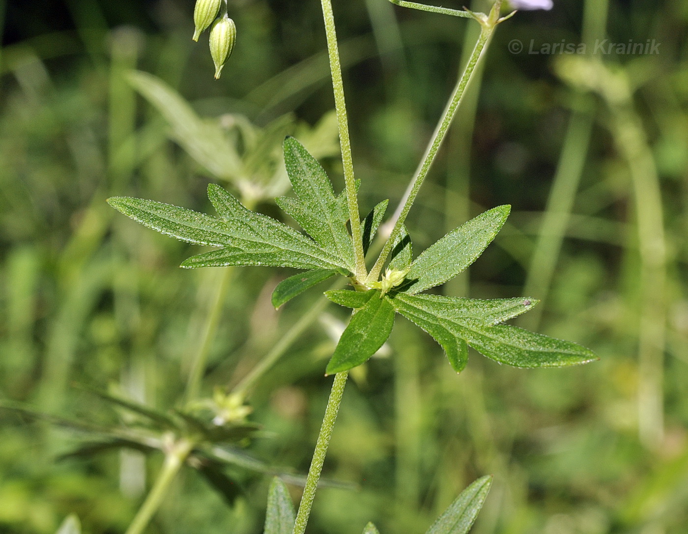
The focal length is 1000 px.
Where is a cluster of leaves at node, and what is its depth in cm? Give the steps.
Location: (338, 257)
Endpoints: (111, 199), (593, 353)
Size in pixels = √((593 − 111)² + (353 − 199)²) = 506 px
Physical size ≈ 7.3 cm
Depth = focal length × physical size / size in pixels = 1000 × 7.3 / 506 = 14.4 cm
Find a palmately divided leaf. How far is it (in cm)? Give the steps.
Location: (230, 234)
Endpoints: (108, 201), (345, 267)
Size in pixels = √((345 − 108)² + (267 − 201)²) = 246 px
Physical size ≈ 3.6 cm
Depth = focal length × physical size / size in pixels = 1000 × 3.6 / 246 = 14.6 cm
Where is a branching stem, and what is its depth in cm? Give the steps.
Location: (435, 142)
Endpoints: (369, 283), (493, 16)
Size in pixels = √((493 − 369)² + (283 − 16)²) = 294 px
Physical size ≈ 4.0 cm
Depth = focal length × physical size / size in pixels = 1000 × 4.0 / 294 = 13.6 cm
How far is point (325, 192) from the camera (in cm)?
15.3
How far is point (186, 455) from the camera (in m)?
0.19
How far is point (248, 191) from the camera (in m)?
0.21
